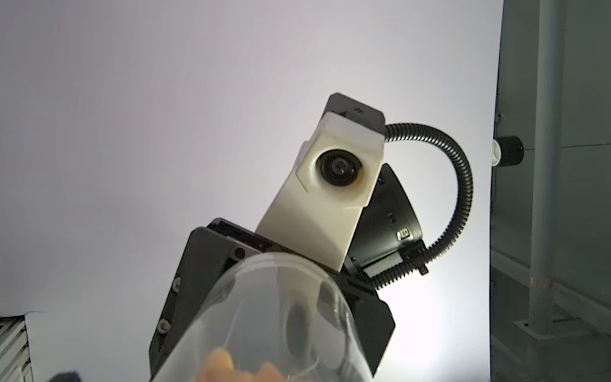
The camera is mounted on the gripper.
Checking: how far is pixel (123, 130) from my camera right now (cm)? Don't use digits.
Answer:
sixty-seven centimetres
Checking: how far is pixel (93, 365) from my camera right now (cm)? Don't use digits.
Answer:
seventy-five centimetres
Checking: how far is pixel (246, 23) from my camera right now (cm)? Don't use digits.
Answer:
sixty-eight centimetres
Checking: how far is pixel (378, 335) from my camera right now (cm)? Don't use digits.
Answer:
seventeen centimetres
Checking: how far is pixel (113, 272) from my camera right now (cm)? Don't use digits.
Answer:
seventy-two centimetres
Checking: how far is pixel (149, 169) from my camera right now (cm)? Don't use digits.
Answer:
sixty-nine centimetres
